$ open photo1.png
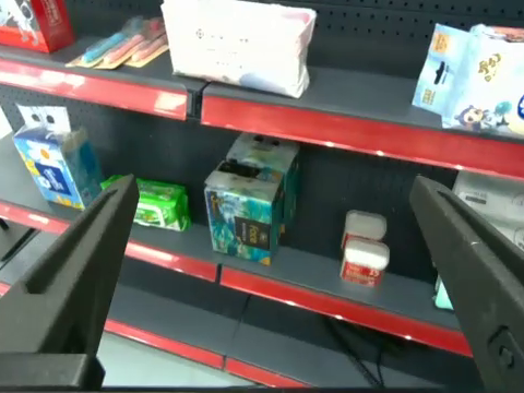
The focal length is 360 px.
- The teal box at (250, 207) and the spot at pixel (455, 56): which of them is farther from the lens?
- The teal box at (250, 207).
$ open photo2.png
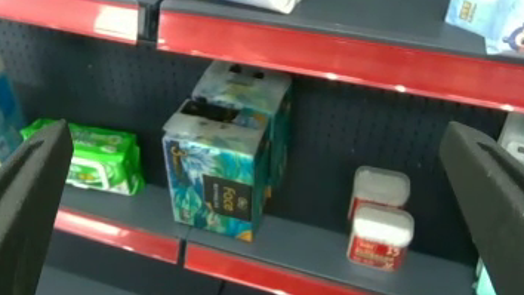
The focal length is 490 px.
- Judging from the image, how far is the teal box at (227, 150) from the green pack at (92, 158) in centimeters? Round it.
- 24 cm.
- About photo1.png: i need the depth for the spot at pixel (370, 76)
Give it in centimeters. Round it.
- 54 cm.
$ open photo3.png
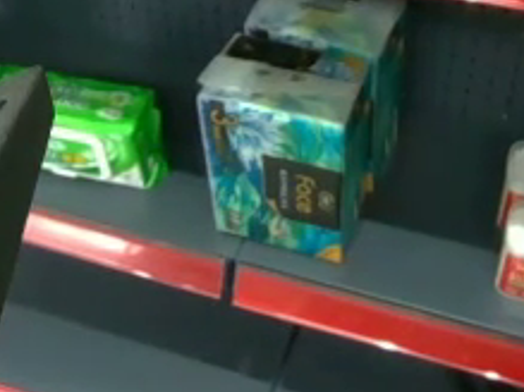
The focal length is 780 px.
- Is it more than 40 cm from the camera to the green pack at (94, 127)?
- Yep.
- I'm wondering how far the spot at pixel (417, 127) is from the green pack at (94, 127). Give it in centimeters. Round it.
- 33 cm.
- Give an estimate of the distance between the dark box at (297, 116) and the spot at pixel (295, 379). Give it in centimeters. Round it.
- 50 cm.
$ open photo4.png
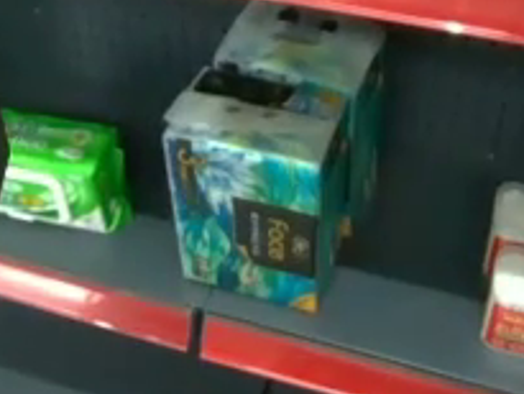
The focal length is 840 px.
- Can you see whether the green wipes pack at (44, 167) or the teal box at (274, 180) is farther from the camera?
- The green wipes pack.
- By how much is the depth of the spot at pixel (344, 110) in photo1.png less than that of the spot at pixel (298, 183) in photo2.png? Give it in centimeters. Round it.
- 37 cm.
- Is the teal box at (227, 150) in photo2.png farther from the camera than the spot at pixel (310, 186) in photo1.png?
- Nope.
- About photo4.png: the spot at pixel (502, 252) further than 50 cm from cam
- Yep.
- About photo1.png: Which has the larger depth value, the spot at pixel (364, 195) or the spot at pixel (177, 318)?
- The spot at pixel (177, 318).
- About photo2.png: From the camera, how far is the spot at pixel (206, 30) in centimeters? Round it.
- 48 cm.
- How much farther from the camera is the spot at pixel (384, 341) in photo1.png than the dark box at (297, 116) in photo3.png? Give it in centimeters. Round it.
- 35 cm.
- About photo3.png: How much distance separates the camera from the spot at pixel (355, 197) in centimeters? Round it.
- 72 cm.
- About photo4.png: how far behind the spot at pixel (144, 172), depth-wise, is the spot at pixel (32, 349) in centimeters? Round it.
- 24 cm.
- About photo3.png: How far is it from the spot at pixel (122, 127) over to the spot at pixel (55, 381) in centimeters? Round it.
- 42 cm.
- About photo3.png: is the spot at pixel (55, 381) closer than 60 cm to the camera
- Nope.
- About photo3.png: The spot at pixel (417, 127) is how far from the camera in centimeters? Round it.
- 83 cm.
